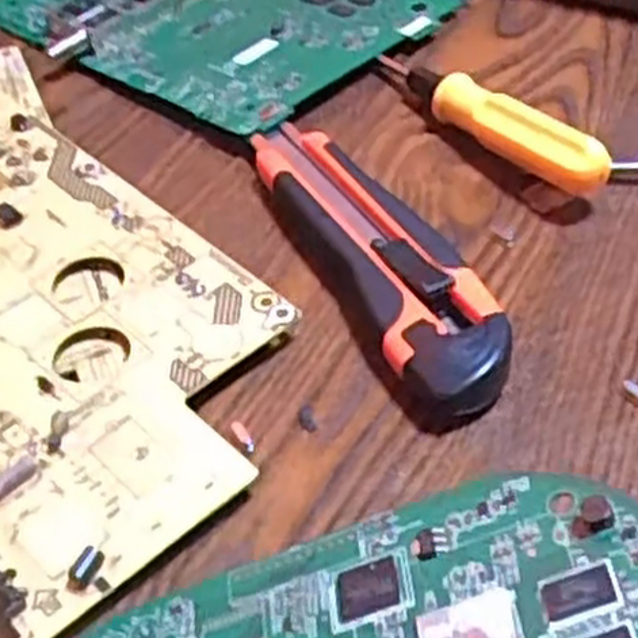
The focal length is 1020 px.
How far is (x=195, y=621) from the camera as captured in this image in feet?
0.736

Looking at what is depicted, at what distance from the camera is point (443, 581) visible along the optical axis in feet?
0.665

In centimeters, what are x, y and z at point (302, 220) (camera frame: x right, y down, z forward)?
(-0.6, -3.5, 36.0)

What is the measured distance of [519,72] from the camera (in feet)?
1.435

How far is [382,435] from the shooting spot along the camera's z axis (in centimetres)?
30.3

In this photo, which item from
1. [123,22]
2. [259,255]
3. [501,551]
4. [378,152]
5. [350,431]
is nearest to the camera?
[501,551]

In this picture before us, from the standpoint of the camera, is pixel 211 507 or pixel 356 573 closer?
pixel 356 573

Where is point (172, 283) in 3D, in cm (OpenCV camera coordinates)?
(-4.8, -1.2, 33.8)

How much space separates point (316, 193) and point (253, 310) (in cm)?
6.0

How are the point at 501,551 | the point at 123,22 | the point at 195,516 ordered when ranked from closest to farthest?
the point at 501,551 → the point at 195,516 → the point at 123,22

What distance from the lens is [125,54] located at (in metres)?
0.451

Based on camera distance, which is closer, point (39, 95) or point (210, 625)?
point (210, 625)

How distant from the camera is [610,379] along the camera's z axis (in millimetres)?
312

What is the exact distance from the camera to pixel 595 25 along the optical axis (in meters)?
0.454

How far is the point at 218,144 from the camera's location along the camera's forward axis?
1.340 ft

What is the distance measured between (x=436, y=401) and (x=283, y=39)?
0.216m

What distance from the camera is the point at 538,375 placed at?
1.035 ft

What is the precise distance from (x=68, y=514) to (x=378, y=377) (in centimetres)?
10.1

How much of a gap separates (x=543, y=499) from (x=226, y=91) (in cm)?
26.9

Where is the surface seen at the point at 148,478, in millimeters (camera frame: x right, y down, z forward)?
(-47, 44, 285)

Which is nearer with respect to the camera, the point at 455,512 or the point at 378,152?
the point at 455,512

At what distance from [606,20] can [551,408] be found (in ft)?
0.753

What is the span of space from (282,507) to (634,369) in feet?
0.389
